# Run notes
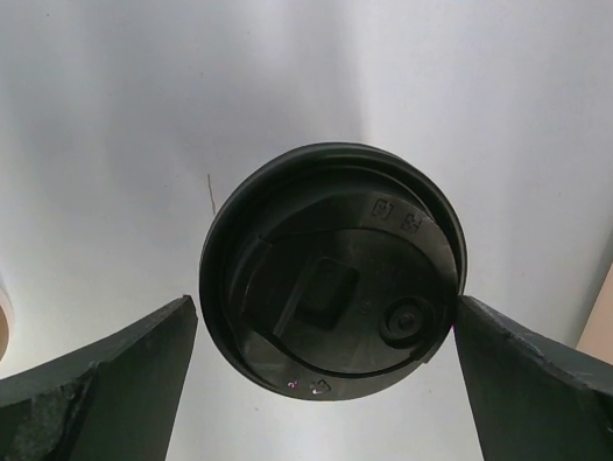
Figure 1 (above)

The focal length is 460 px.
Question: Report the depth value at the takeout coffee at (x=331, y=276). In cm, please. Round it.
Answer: 13 cm

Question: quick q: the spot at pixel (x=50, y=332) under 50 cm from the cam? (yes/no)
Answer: yes

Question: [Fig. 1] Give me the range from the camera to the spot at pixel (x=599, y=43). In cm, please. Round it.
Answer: 23 cm

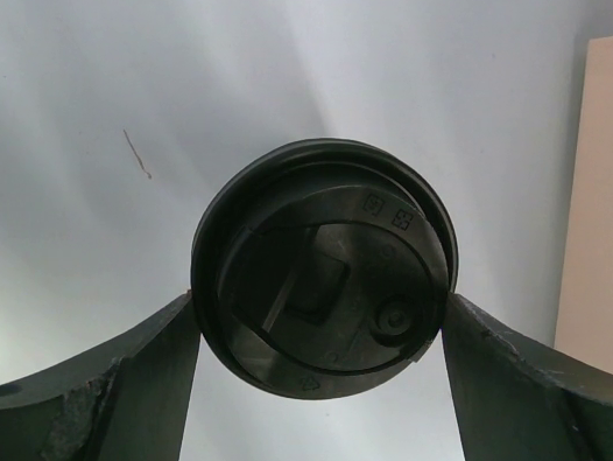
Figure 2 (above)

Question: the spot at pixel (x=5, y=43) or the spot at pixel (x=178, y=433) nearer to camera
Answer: the spot at pixel (x=178, y=433)

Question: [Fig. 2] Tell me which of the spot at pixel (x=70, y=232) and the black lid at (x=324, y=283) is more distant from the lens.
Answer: the spot at pixel (x=70, y=232)

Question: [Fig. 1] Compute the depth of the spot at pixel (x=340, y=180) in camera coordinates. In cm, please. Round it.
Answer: 13 cm

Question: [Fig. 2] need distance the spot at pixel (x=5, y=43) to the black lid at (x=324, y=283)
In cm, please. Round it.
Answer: 18 cm

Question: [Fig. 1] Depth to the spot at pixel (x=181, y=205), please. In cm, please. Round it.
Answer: 22 cm

